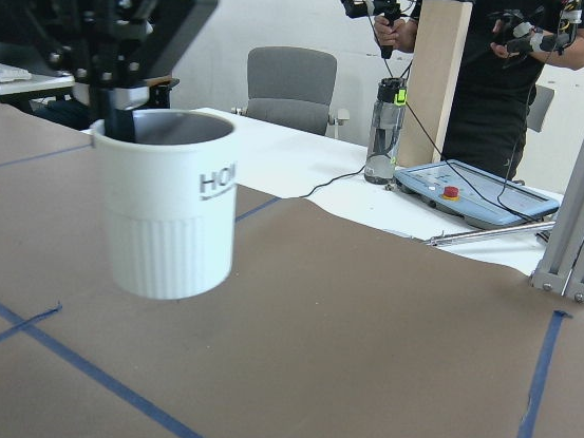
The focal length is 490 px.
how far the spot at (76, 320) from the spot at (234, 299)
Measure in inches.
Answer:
about 5.8 in
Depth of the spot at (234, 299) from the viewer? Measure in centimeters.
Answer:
about 49.7 cm
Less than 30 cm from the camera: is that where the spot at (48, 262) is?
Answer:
no
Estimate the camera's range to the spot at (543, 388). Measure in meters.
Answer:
about 0.409 m
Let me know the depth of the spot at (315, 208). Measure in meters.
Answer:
about 0.723 m
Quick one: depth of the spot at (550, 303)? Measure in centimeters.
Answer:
about 52.3 cm
